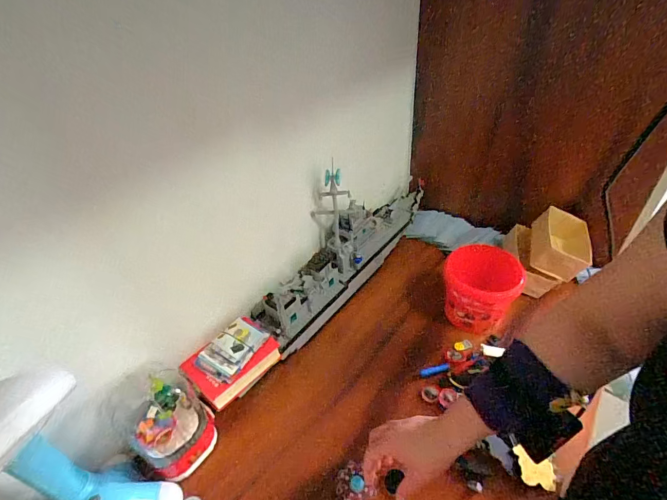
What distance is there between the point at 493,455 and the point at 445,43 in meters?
0.628

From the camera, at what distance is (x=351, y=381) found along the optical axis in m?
0.648

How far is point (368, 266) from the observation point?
781 mm

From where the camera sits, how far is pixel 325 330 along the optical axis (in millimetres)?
710

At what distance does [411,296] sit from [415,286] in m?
0.028

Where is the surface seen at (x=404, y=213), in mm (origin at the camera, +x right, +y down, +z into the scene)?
(171, -87, 881)

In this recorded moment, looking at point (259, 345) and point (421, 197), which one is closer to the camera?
point (259, 345)

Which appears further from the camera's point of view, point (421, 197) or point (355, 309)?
point (421, 197)

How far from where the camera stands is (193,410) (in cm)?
55.3

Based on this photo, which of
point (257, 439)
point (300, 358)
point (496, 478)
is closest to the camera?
point (496, 478)

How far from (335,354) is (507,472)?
1.035 feet

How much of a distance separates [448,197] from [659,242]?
0.649m

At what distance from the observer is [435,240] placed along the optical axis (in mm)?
876

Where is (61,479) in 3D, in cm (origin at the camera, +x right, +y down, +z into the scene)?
(-32.3, 27.3, 44.1)

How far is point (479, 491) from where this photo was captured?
0.501m

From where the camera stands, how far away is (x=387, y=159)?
2.716ft

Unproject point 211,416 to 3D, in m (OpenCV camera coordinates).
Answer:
(-0.191, 0.262, 0.580)

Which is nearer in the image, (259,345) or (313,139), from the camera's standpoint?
(259,345)

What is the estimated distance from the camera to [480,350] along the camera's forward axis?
653 millimetres

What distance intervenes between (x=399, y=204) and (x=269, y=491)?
0.629 metres

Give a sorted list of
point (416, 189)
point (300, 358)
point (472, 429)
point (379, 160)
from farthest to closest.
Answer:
point (416, 189) → point (379, 160) → point (300, 358) → point (472, 429)

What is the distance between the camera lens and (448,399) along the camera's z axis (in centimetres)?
59.0

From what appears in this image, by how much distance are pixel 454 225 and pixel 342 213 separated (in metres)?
0.332
